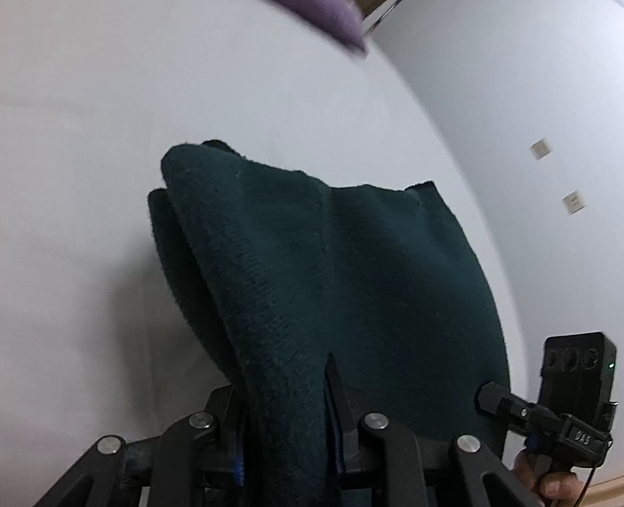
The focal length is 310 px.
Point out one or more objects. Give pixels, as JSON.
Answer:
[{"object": "purple cloth", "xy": [306, 1]}, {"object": "white wall", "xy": [539, 82]}, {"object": "dark teal knit garment", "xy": [326, 274]}]

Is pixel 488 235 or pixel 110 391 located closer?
pixel 110 391

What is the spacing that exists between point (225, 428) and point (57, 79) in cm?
30.1

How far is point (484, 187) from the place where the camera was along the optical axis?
4.956ft

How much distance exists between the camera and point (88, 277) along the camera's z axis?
0.15 m

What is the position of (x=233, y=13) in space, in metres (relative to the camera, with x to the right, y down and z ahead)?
(-0.134, -0.459, 0.451)

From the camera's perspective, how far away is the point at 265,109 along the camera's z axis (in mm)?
346

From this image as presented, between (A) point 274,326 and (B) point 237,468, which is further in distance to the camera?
(A) point 274,326

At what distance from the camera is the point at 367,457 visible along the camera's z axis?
0.216 ft

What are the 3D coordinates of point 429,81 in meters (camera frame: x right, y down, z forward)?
(0.829, -1.198, 1.829)

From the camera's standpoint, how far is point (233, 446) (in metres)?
0.07

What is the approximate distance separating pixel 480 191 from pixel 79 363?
1.80m

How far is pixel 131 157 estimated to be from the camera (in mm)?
199

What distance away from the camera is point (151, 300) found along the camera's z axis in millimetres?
168

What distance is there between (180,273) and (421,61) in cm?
244.7

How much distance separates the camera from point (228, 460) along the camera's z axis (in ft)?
0.20
